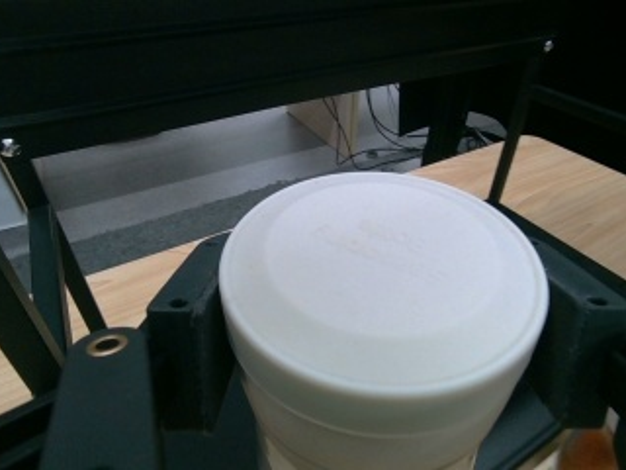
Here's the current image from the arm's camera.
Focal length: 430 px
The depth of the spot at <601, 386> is 6.9 cm.
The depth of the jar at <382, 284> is 6.2 cm.
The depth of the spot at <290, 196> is 7.9 cm.
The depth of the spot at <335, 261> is 6.6 cm.
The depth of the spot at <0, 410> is 28.8 cm.
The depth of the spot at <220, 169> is 196.7 cm.
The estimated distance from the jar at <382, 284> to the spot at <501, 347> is 1.8 cm.
